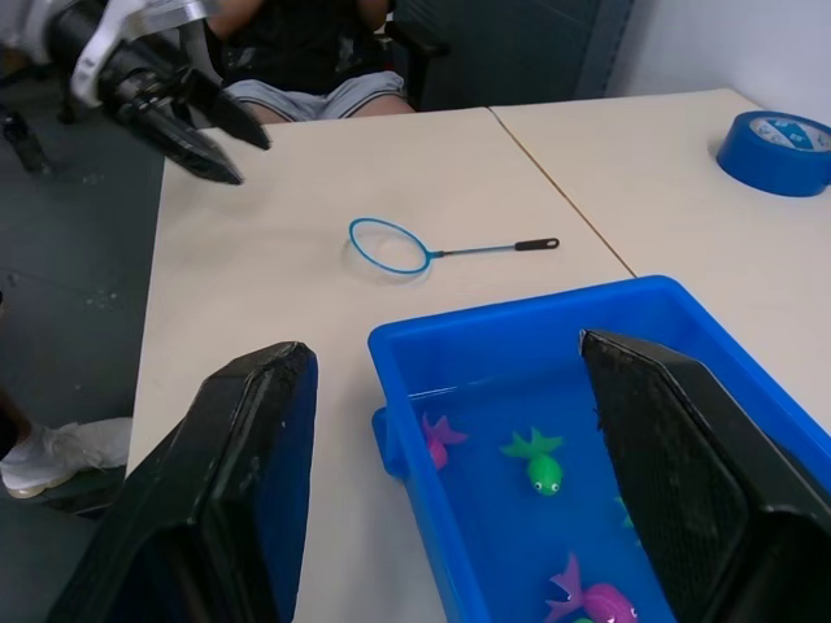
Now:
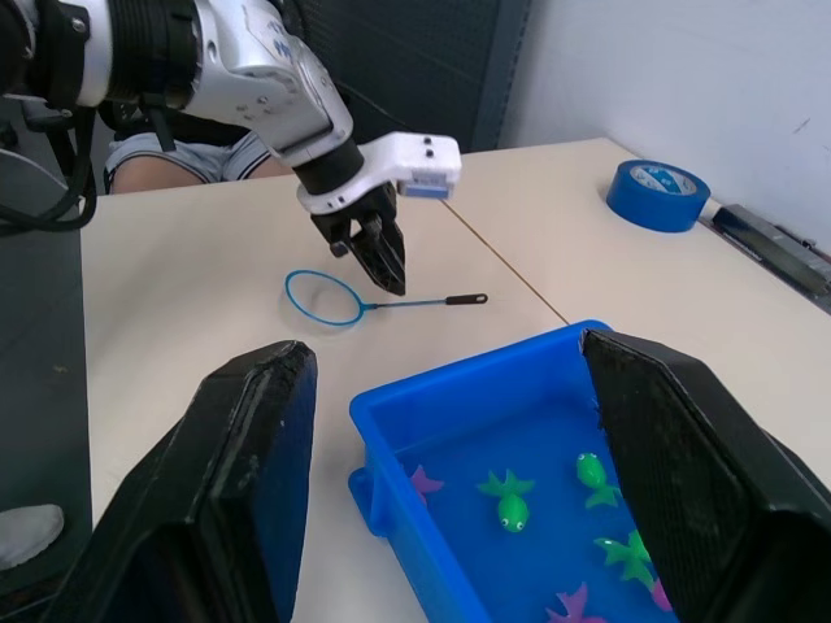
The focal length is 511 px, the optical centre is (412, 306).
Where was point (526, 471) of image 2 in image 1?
[557, 433]
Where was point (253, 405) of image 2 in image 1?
on the gripper
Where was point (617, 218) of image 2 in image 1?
[727, 178]
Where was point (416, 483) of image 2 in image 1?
[437, 434]
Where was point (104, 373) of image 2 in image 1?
[166, 293]
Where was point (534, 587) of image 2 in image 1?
[547, 553]
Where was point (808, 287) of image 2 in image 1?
out of view
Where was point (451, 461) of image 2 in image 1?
[482, 413]
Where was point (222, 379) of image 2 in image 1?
on the gripper
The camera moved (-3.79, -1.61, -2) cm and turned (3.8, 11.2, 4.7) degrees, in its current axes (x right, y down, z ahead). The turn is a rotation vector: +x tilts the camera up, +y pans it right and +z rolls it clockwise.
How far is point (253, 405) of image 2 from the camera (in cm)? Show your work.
Same point in image 1: it moves with the camera, so can't triangulate
Depth by eye ≈ 6.9 cm
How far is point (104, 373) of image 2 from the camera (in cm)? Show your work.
Same point in image 1: (166, 293)
Lens distortion: small
With the camera's turn undone = (166, 293) rotated by (-3.8, -11.2, -4.7) degrees = (29, 355)
Shift in x = 29 − 104 = -75 px
Pixels from centre = 29 − 412 = -383 px
Depth = (focal length × move right − pixels from centre × move ahead) / shift = (511 × (-3.79) − (-383) × (-2)) / (-75) = (-1936.69 − 766) / (-75) = -2702.69 / (-75) = 36.0 cm
